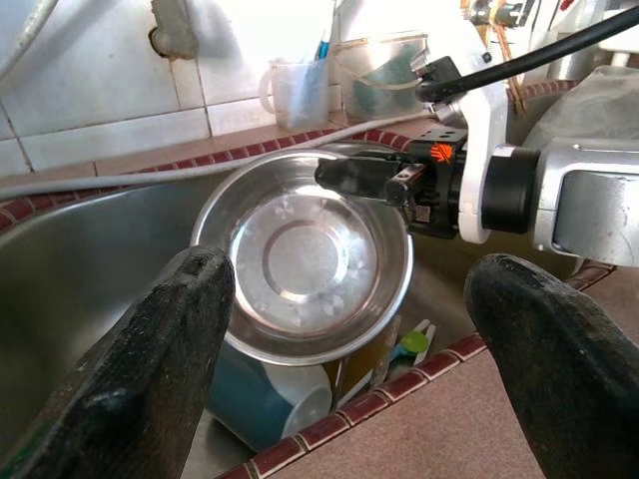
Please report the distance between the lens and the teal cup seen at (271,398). About 0.286 m
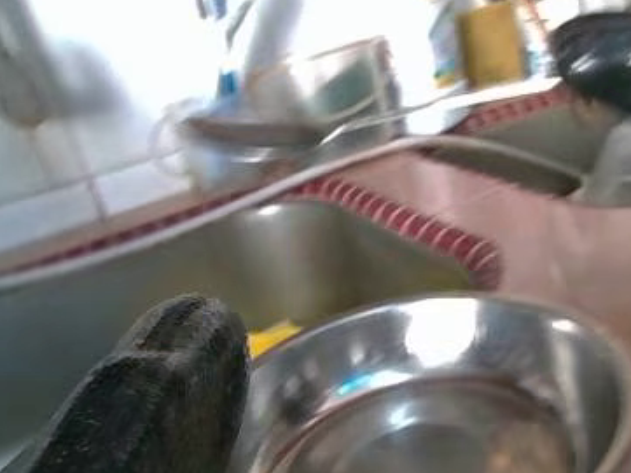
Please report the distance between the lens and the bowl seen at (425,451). About 0.245 m
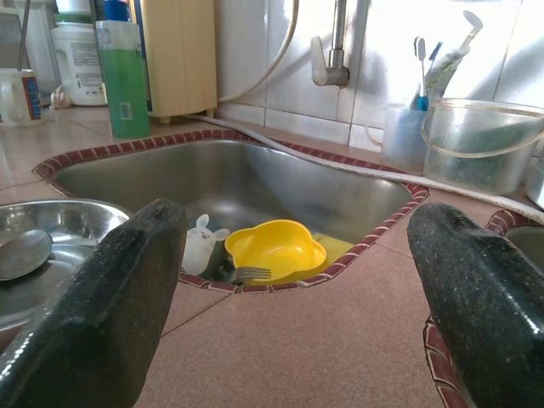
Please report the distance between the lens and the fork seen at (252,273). About 0.428 m
